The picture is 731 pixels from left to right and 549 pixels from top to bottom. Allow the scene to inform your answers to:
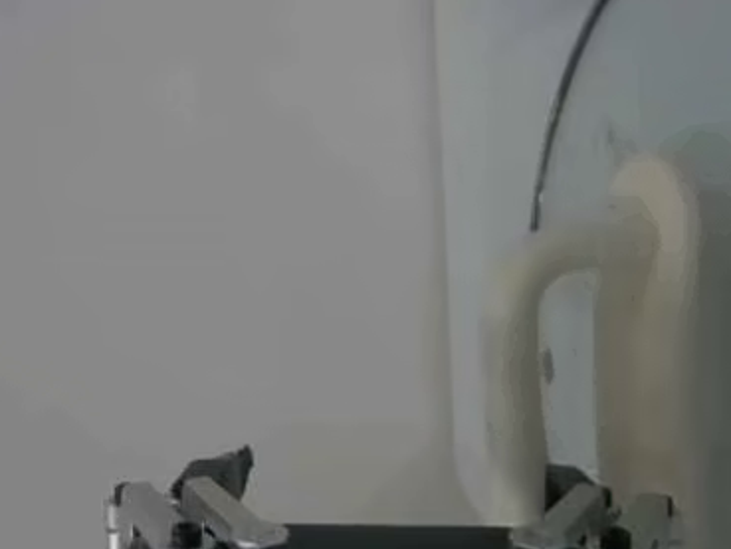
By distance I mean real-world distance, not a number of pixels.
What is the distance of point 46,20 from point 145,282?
19.6 cm

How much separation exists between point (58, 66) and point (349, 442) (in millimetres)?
362

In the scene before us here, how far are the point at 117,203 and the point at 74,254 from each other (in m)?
0.052

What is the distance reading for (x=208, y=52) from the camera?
475 mm

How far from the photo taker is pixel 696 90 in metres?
0.184

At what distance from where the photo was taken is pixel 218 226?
1.631 ft

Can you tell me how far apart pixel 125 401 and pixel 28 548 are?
15.7 cm

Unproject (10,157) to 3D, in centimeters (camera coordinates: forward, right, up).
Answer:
(47.5, -26.0, 8.5)

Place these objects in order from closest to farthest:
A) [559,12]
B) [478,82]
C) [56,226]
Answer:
[559,12] → [478,82] → [56,226]

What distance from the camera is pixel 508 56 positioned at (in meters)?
0.329

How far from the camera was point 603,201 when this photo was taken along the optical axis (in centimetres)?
23.7

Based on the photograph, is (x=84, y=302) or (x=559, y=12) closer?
(x=559, y=12)

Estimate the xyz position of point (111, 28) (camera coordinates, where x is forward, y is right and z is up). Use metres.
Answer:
(0.466, -0.180, 0.174)

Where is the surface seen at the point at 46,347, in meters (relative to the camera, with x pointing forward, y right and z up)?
(0.502, -0.249, -0.057)

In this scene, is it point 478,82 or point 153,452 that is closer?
point 478,82

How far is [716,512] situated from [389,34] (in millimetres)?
392

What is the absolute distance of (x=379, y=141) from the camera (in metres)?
0.496

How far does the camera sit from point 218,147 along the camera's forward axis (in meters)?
0.487

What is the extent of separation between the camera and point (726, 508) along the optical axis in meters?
0.183

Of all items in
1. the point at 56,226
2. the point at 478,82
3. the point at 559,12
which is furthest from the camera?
the point at 56,226

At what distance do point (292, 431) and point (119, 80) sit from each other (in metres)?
0.299

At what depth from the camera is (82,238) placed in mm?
489

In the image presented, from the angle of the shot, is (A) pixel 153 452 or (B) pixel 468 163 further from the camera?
(A) pixel 153 452
